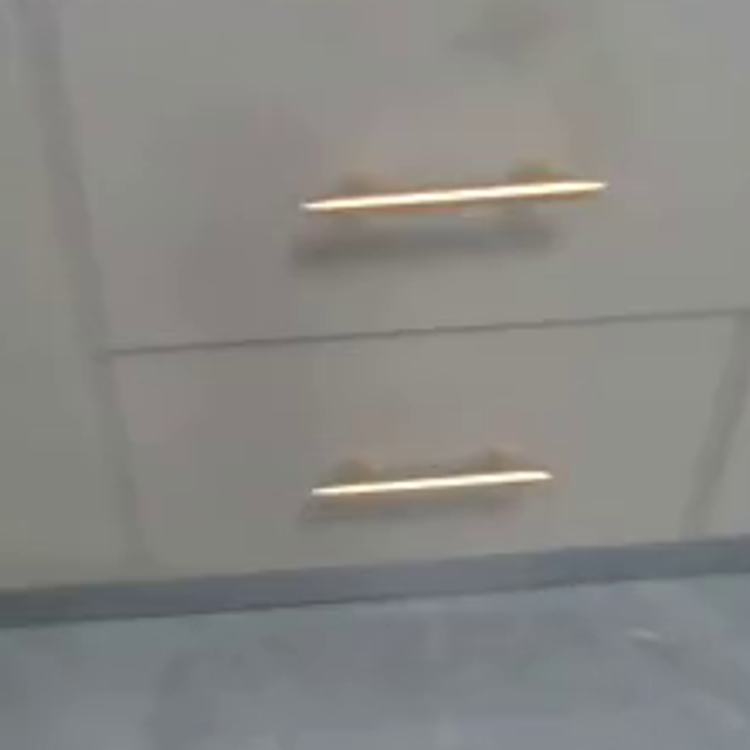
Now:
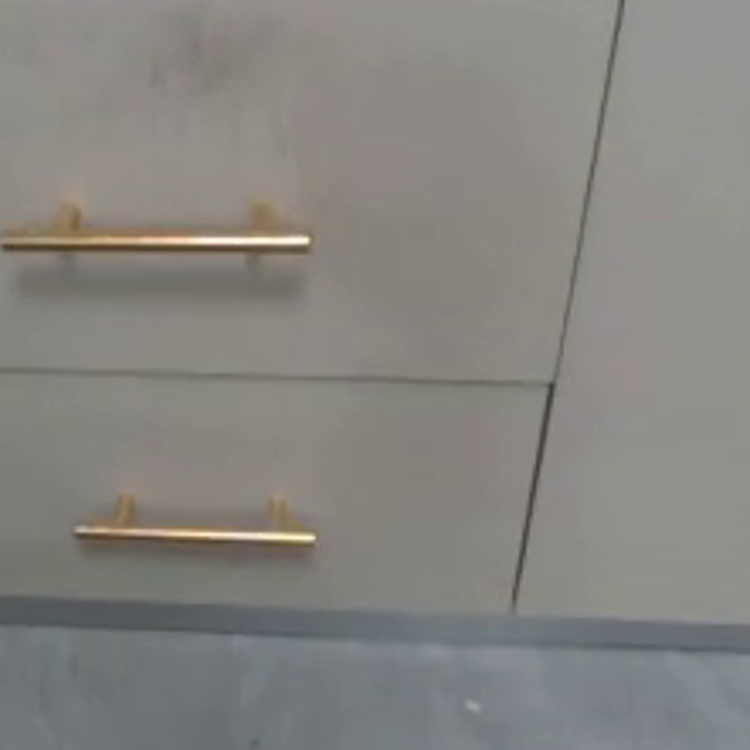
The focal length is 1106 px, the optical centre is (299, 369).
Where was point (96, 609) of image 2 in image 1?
[285, 584]
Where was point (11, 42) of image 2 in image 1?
[338, 23]
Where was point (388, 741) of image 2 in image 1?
[578, 672]
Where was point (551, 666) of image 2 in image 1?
[702, 592]
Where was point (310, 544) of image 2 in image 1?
[536, 482]
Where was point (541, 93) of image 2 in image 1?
out of view
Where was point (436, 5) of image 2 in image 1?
out of view
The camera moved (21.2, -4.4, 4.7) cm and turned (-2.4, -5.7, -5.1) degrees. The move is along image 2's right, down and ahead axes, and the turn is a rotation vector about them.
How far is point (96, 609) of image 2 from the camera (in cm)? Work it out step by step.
Match in image 1: (285, 584)
Lens distortion: small
With the camera's turn undone = (285, 584) rotated by (2.4, 5.7, 5.1) degrees = (378, 540)
Disparity in x = 378 - 96 = 282 px
Pixels from centre = 378 - 299 = 79 px
Depth = (focal length × move right - pixels from centre × move ahead) / disparity = (1106 × 21.2 - 79 × 4.7) / 282 = (23447.2 - 371.3) / 282 = 23075.9 / 282 = 81.8 cm
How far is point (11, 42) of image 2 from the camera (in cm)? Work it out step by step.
Match in image 1: (338, 23)
Lens distortion: small
With the camera's turn undone = (338, 23) rotated by (2.4, 5.7, 5.1) degrees = (484, -22)
Disparity in x = 484 - 11 = 473 px
Pixels from centre = 484 - 299 = 185 px
Depth = (focal length × move right - pixels from centre × move ahead) / disparity = (1106 × 21.2 - 185 × 4.7) / 473 = (23447.2 - 869.5) / 473 = 22577.7 / 473 = 47.7 cm
